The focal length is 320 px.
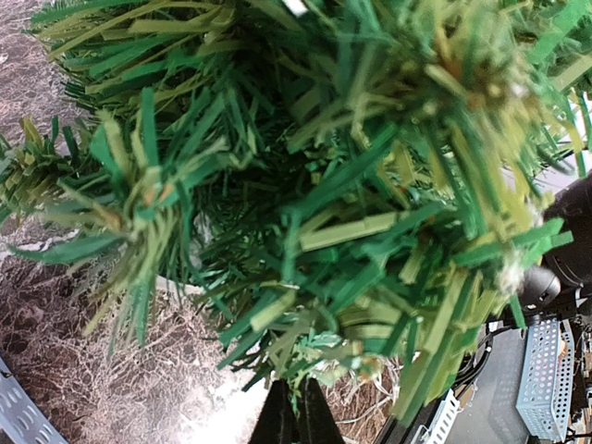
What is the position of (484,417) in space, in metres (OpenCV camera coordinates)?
(0.319, 0.316, 0.380)

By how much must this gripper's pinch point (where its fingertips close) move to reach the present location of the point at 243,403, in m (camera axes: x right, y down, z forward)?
(-0.037, 0.089, 0.129)

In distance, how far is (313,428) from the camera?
0.064 metres

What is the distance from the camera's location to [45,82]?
0.687 ft

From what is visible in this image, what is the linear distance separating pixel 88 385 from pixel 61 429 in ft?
0.135

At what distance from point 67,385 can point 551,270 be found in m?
0.318

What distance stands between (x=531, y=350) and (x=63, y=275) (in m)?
0.798

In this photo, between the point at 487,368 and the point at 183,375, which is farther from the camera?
the point at 487,368

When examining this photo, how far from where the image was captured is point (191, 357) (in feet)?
0.706

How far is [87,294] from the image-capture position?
18.9 centimetres

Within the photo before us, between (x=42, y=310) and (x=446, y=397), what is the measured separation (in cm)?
45.7

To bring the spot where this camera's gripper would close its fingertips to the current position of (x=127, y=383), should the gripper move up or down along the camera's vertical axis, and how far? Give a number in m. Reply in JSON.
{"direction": "down", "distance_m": 0.058}

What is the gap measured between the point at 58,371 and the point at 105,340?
0.141 ft

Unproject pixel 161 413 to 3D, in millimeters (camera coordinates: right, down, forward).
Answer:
(-91, 137, 188)

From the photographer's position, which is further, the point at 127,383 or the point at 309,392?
the point at 127,383

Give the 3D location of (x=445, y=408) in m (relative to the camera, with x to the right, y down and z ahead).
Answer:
(0.210, 0.246, 0.337)

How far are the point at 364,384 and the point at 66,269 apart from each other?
28.7 centimetres

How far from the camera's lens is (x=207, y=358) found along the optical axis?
0.726 feet

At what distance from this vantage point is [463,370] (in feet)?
1.244

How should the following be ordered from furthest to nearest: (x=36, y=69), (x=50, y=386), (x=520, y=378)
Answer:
(x=520, y=378), (x=36, y=69), (x=50, y=386)

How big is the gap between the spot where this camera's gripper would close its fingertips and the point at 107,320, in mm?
164

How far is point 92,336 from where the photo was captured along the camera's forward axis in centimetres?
18.2

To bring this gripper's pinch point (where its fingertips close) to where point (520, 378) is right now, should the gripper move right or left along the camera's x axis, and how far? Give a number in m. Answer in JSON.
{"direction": "right", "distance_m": 0.482}

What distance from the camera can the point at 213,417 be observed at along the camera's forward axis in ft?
0.676

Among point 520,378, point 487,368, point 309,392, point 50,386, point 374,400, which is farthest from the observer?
point 520,378

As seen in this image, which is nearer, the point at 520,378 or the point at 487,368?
the point at 487,368

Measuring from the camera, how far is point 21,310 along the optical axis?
0.520ft
